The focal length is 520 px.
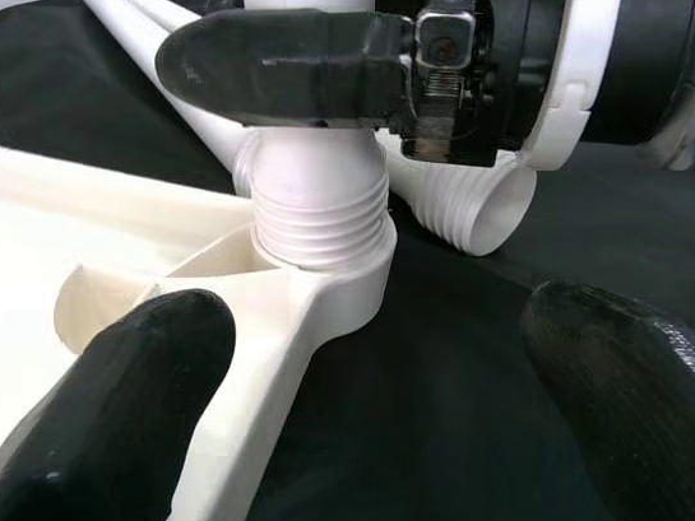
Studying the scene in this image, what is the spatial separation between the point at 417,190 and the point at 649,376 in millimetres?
165

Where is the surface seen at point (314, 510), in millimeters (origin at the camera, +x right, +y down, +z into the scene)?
(-10, 72, 147)

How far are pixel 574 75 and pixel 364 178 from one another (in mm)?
65

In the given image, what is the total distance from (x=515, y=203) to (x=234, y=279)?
0.424 feet

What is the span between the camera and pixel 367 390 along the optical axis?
0.177 meters

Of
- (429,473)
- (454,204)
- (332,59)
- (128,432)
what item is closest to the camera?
(128,432)

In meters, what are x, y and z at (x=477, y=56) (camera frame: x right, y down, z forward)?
(0.027, -0.043, 0.111)

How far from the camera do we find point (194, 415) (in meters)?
0.080

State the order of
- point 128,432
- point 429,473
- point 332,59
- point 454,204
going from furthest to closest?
point 454,204 > point 429,473 > point 332,59 > point 128,432

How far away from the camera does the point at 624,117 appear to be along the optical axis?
0.117 m

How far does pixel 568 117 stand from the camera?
11.7cm

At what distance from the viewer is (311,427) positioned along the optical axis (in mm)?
167

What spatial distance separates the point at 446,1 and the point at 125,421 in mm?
97

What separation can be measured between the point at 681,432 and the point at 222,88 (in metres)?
0.104

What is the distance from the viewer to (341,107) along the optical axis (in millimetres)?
113

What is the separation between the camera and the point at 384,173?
0.168 m

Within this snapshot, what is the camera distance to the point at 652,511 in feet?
0.211

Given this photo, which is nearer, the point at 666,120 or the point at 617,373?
the point at 617,373

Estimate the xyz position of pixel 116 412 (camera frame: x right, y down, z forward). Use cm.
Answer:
(-2.8, 1.8, 6.1)

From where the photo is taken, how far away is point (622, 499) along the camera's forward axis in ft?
0.233

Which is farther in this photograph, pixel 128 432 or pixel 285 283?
pixel 285 283

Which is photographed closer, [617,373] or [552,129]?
[617,373]

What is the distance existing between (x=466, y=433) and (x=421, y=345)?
0.037 meters
